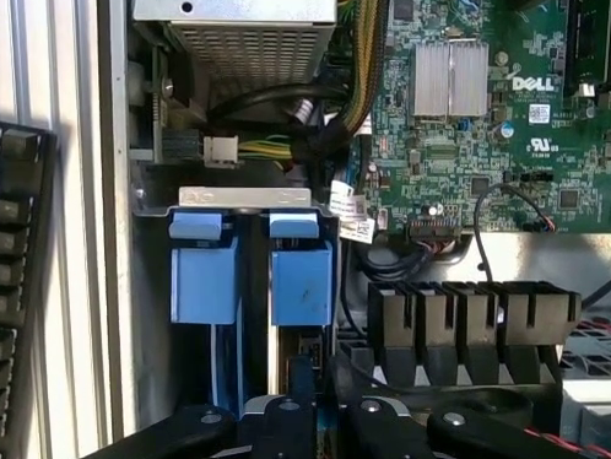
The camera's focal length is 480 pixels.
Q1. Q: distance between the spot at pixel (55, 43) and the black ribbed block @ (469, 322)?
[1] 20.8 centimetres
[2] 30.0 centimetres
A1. [2] 30.0 centimetres

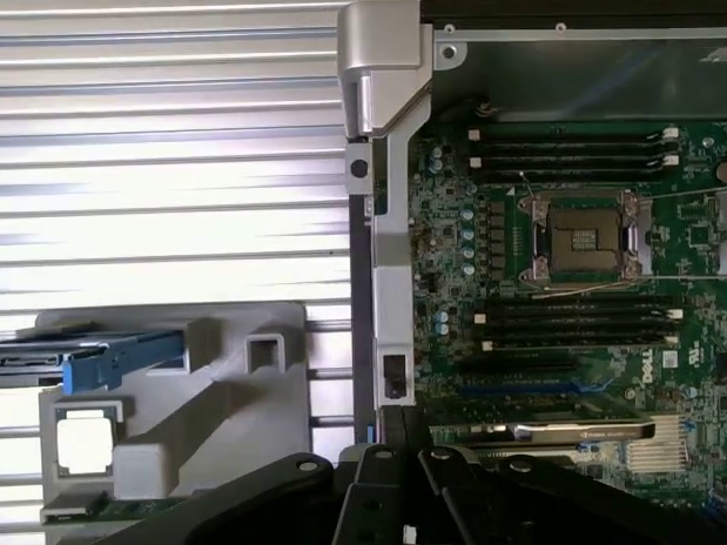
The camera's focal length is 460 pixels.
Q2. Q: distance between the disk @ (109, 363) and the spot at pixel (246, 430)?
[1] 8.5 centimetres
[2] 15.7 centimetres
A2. [2] 15.7 centimetres

